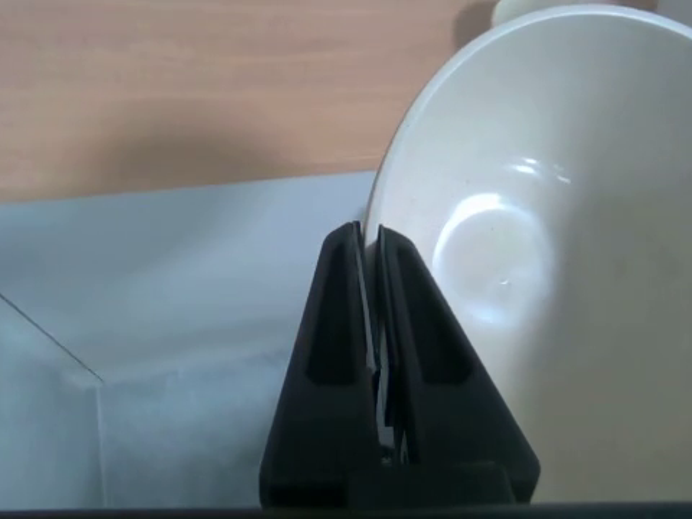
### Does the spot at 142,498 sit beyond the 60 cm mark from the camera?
Yes

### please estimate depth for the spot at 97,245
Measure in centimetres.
36.7 cm

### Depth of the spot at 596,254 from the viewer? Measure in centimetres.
17.7 cm

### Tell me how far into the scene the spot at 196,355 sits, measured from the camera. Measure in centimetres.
85.4 cm

